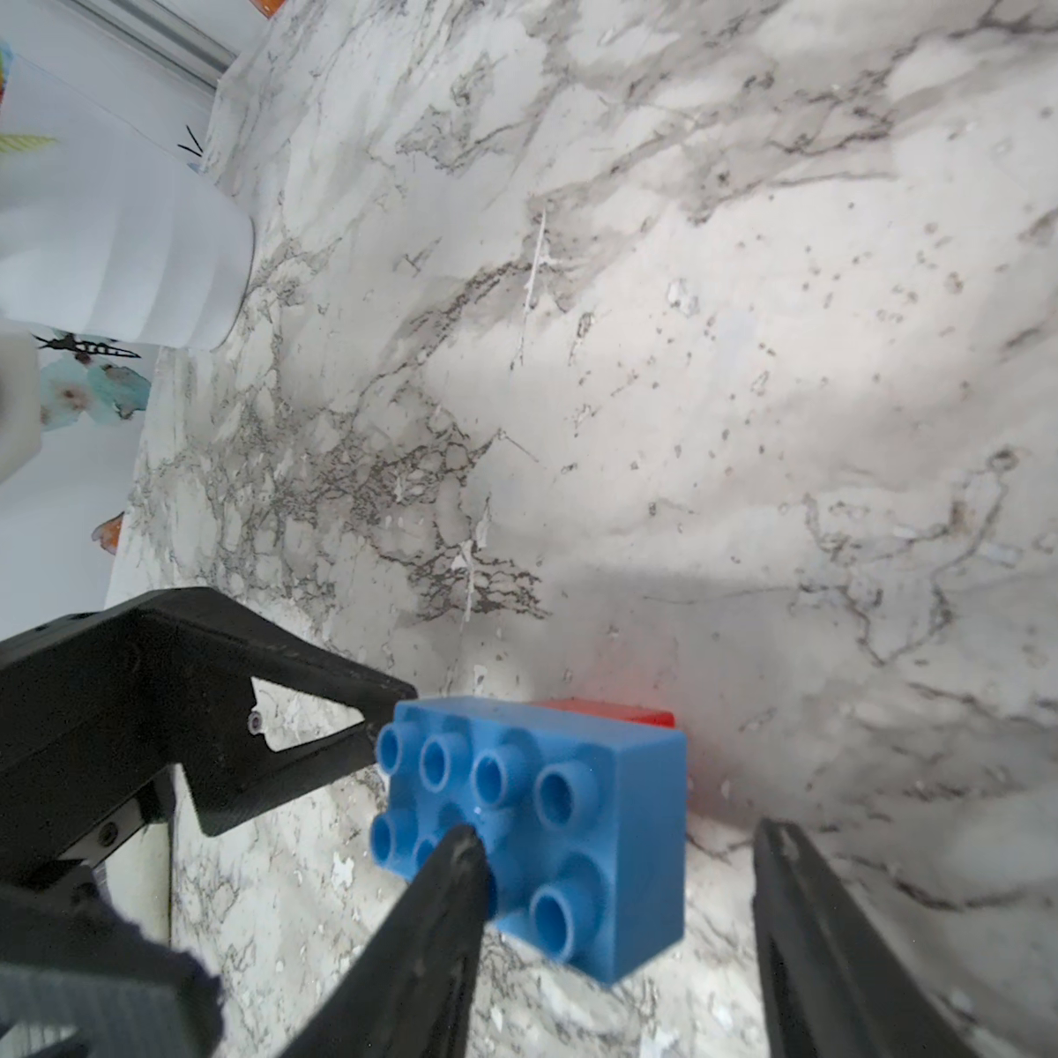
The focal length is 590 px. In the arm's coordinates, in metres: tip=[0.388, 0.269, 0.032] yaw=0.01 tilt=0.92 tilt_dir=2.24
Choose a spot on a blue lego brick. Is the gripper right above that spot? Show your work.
Blue lego brick: at (564, 823)
Going straight down, the gripper lands at: (612, 863)
Error right in the picture ~ 0.002 m
Error up in the picture ~ 0.009 m
Picture right, in the arm's axes = (cos(yaw), sin(yaw)) = (cos(0.01), sin(0.01)) = (1.000, 0.010)
Picture up, in the arm's axes = (-sin(yaw), cos(yaw)) = (-0.010, 1.000)
Move = error right * picture right + error up * picture up = 0.002 * (1.000, 0.010) + 0.009 * (-0.010, 1.000) = (0.002, 0.009) m
Goal = tip + move = (0.388, 0.269) + (0.002, 0.009) = (0.390, 0.278) m
Length of the move = sqrt(0.002**2 + 0.009**2) = 0.009 m
Lined up (within 0.02 m)? 0.009 < 0.02, so yes
